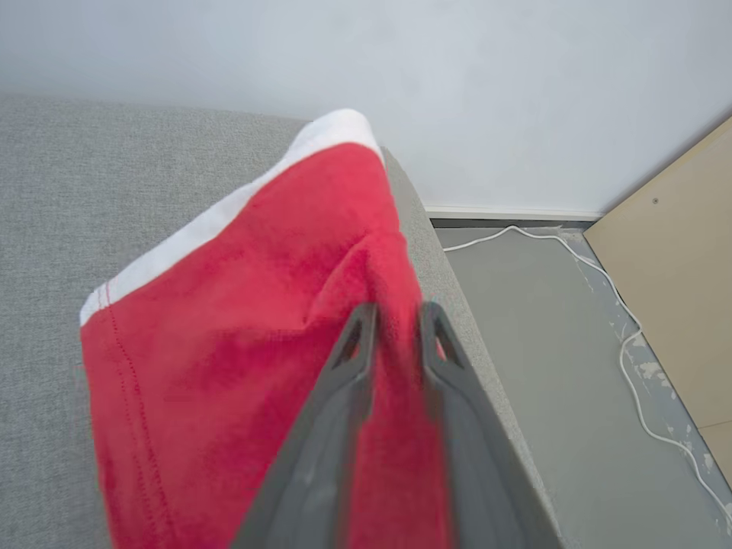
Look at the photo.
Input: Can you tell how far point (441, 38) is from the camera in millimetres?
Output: 441
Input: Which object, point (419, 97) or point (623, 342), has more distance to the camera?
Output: point (623, 342)
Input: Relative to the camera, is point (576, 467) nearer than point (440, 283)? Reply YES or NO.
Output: NO
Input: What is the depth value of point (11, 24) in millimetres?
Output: 336
